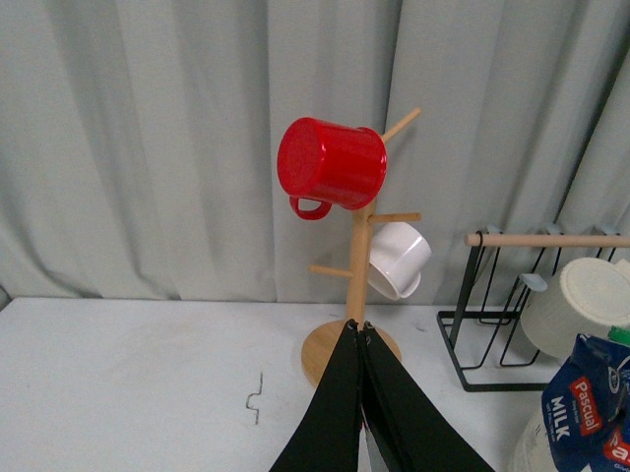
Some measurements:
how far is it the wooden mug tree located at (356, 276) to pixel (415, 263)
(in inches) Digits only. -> 2.9
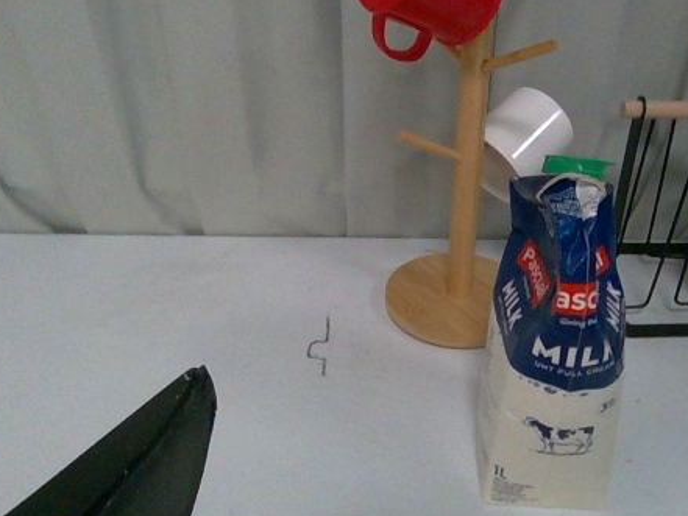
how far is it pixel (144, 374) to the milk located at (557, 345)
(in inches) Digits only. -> 12.7
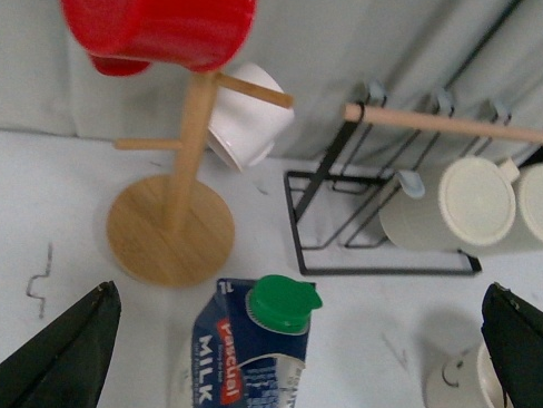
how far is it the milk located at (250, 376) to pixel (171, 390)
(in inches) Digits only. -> 7.9
